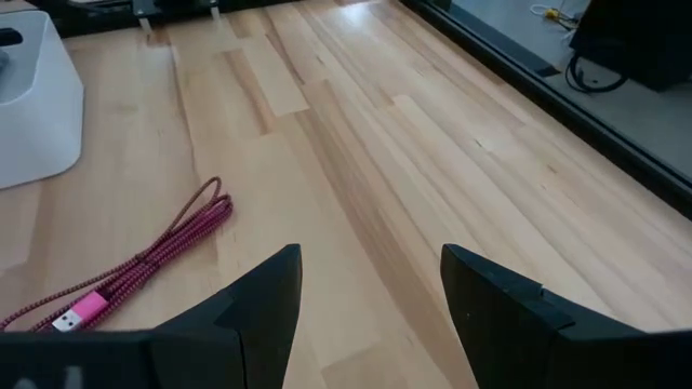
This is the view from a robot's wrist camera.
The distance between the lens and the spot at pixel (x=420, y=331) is 24.0 centimeters.
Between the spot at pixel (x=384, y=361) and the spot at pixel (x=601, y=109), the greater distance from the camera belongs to the spot at pixel (x=601, y=109).
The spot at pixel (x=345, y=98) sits 41.9 centimeters from the camera.
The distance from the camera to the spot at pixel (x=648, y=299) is 25.7 centimeters.
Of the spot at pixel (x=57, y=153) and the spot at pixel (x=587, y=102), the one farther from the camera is the spot at pixel (x=587, y=102).
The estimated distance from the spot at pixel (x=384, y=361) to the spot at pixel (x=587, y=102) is 220.4 centimeters.
